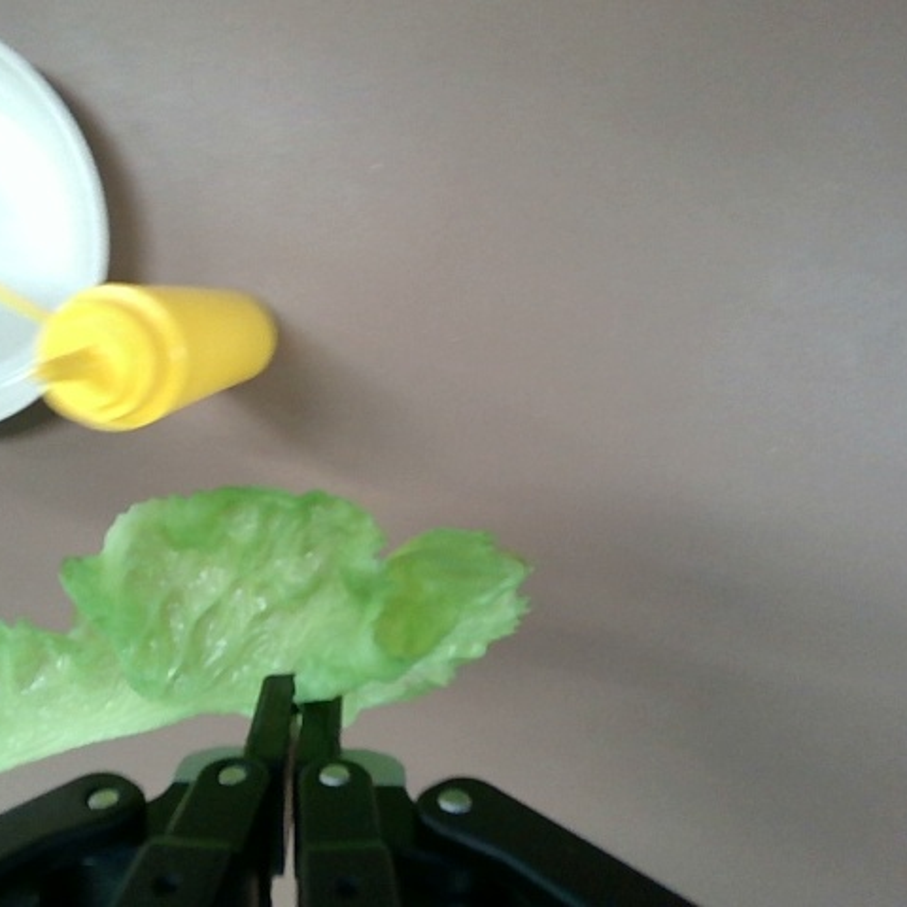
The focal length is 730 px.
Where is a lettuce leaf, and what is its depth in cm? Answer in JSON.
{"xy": [218, 590], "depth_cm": 15.9}
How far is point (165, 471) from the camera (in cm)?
39.0
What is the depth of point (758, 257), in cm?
33.4
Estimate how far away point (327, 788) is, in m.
0.11
